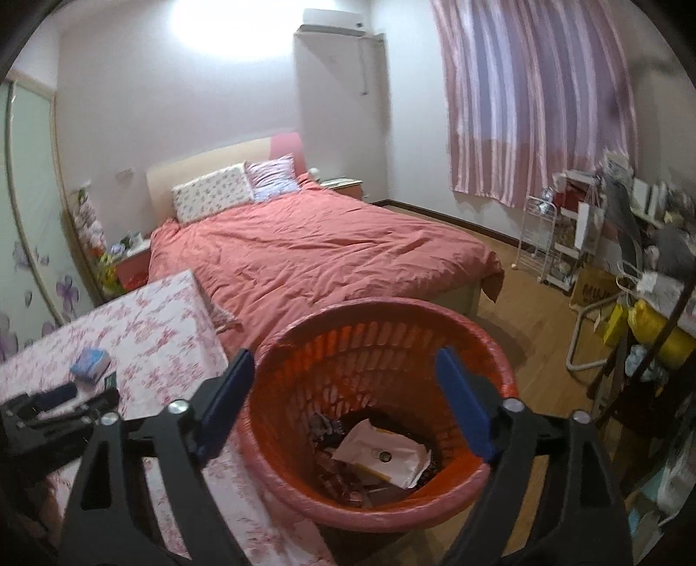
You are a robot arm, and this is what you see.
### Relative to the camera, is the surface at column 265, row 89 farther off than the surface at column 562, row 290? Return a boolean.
true

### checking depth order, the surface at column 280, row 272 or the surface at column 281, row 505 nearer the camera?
the surface at column 281, row 505

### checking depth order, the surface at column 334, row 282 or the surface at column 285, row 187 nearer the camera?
the surface at column 334, row 282

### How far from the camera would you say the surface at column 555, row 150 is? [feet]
about 4.2 feet

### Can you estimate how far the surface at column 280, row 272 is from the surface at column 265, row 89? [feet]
about 6.8 feet

